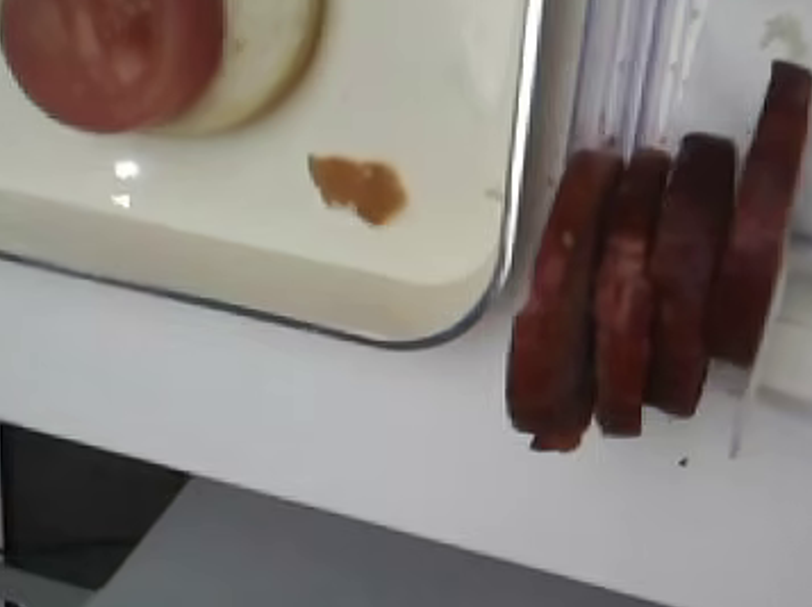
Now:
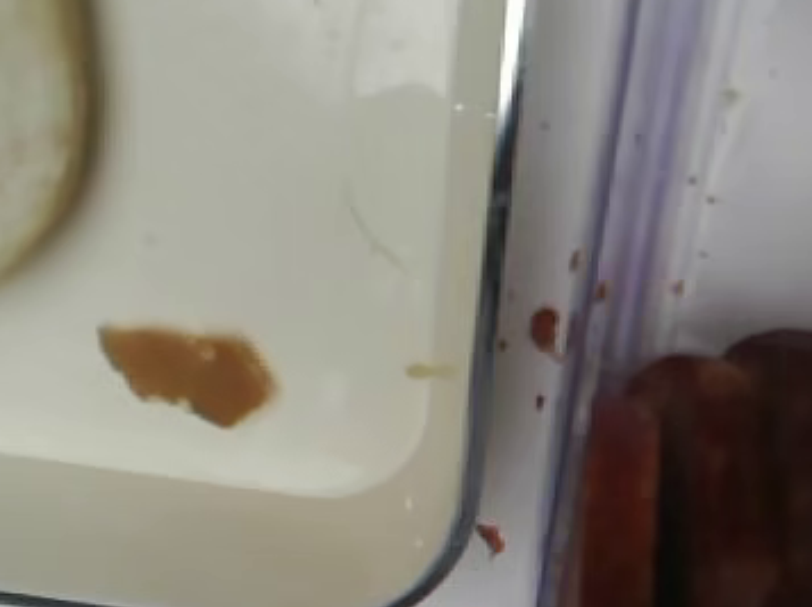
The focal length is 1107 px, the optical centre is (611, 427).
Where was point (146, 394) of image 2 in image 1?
[330, 200]
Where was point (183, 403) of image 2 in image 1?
[350, 206]
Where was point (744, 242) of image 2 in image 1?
[702, 109]
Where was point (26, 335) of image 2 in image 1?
[267, 160]
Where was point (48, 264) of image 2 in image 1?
[285, 113]
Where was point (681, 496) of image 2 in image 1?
[604, 200]
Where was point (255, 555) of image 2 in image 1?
[381, 308]
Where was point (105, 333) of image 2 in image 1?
[311, 158]
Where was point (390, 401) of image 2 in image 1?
[475, 215]
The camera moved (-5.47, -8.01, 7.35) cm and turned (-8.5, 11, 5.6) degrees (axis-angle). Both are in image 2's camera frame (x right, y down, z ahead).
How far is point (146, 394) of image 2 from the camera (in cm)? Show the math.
Match in image 1: (330, 200)
Lens distortion: small
Corrected for the turn = (330, 200) rotated by (8.5, -11, -5.6) degrees = (38, 41)
Parallax in y = 41 - 394 = -353 px
Pixels from centre = 41 - 427 = -386 px
Depth = (focal length * move down - pixels from centre * move ahead) / parallax = (1107 * (-8.01) - (-386) * 7.35) / (-353) = (-8867.07 - (-2837.1)) / (-353) = -6029.97 / (-353) = 17.1 cm
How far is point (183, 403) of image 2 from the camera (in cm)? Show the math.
Match in image 1: (350, 206)
Lens distortion: small
Corrected for the turn = (350, 206) rotated by (8.5, -11, -5.6) degrees = (63, 47)
Parallax in y = 47 - 403 = -356 px
Pixels from centre = 47 - 427 = -380 px
Depth = (focal length * move down - pixels from centre * move ahead) / parallax = (1107 * (-8.01) - (-380) * 7.35) / (-356) = (-8867.07 - (-2793)) / (-356) = -6074.07 / (-356) = 17.1 cm
